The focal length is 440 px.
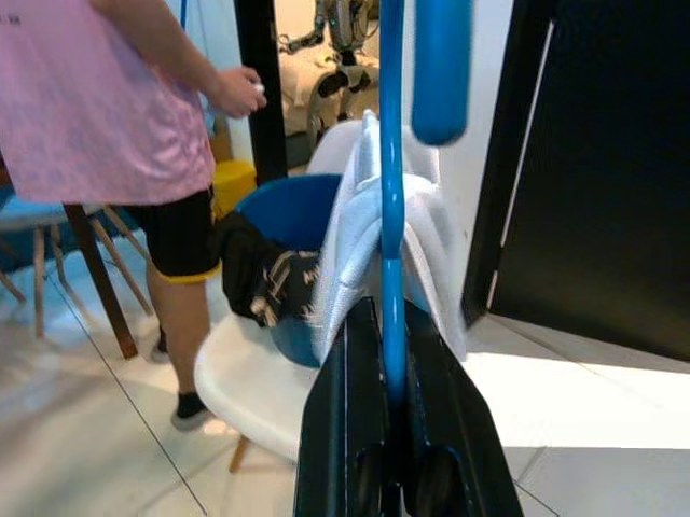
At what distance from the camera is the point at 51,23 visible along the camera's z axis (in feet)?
1.88

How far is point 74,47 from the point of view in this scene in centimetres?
58.8

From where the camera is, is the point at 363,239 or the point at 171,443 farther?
the point at 171,443

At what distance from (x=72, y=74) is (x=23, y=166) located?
0.591 feet

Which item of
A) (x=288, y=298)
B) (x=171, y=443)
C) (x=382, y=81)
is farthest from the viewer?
(x=171, y=443)

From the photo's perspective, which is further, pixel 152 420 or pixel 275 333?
pixel 152 420

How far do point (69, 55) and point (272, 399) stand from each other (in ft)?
1.86

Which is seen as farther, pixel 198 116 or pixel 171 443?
pixel 171 443

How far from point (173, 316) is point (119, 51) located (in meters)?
0.49

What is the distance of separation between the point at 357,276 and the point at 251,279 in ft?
1.75

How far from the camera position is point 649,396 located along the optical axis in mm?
1079

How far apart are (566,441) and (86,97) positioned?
1149mm

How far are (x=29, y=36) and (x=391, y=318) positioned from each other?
729 mm

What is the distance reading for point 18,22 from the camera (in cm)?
57.8

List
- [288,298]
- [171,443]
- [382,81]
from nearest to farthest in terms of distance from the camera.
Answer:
[382,81]
[288,298]
[171,443]

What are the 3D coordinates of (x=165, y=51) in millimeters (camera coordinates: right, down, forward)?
(-253, -277, 601)

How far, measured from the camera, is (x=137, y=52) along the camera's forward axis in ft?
2.03

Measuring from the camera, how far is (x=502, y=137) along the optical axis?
1073 millimetres

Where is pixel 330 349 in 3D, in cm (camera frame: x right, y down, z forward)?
(-0.3, 2.0, 8.7)

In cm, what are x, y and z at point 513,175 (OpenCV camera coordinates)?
(44.5, -20.1, 116.2)

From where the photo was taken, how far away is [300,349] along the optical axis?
677 millimetres

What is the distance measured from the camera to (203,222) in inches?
30.71

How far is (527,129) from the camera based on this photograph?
1.10 m
